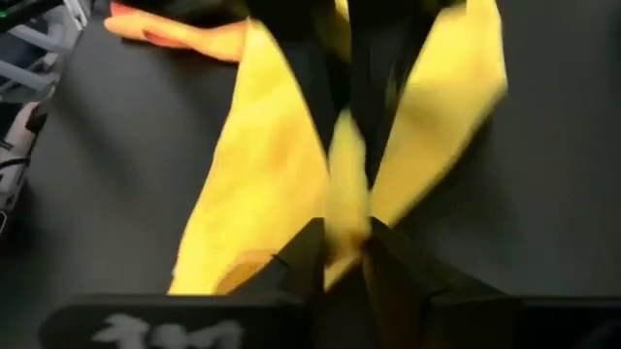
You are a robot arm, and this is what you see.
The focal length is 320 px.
Checking the spot at pixel (561,112) against the spot at pixel (2,284), the farther from the camera turns out to be the spot at pixel (2,284).
Checking the spot at pixel (133,107) against the spot at pixel (463,179), the farther from the camera turns out to be the spot at pixel (133,107).
Checking the spot at pixel (514,48) against the spot at pixel (586,292), the farther from the camera turns out to be the spot at pixel (514,48).
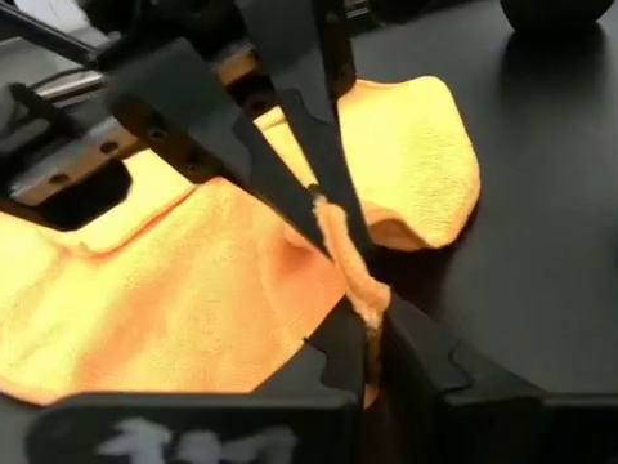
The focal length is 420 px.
Checking the spot at pixel (171,315) against the spot at pixel (27,249), the farther from the camera turns out to be the spot at pixel (27,249).
Checking the spot at pixel (520,232) against the spot at pixel (442,137), the farther from the camera turns out to be the spot at pixel (442,137).
Checking the spot at pixel (16,261) against the spot at pixel (115,186), the farther from the camera turns out to be the spot at pixel (16,261).
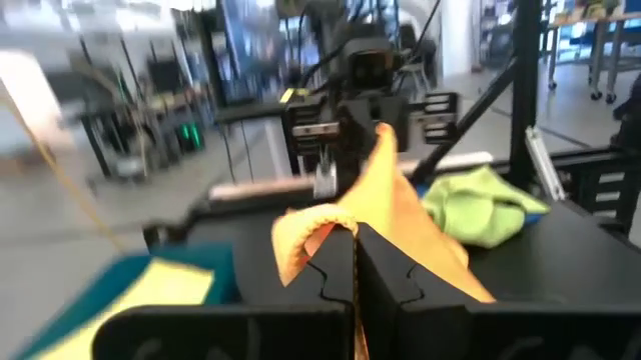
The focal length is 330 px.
Checking the spot at pixel (126,85) against the spot at pixel (50,221), the farther from the camera turns out to be the spot at pixel (126,85).
Checking the spot at pixel (589,247) against the spot at pixel (1,182), the farther from the camera turns out to be the spot at pixel (1,182).
Checking the spot at pixel (513,212) against the spot at pixel (73,31), the farther from the camera turns out to be the spot at pixel (73,31).
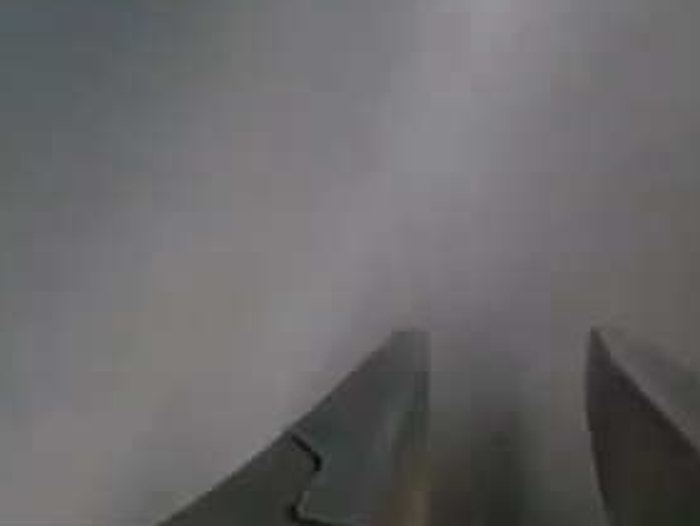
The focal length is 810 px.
Checking the spot at pixel (115,61) against the spot at pixel (382,370), the farther from the camera turns out to be the spot at pixel (115,61).
Checking the spot at pixel (673,464) against the spot at pixel (479,380), the farther from the camera turns out to be the spot at pixel (479,380).
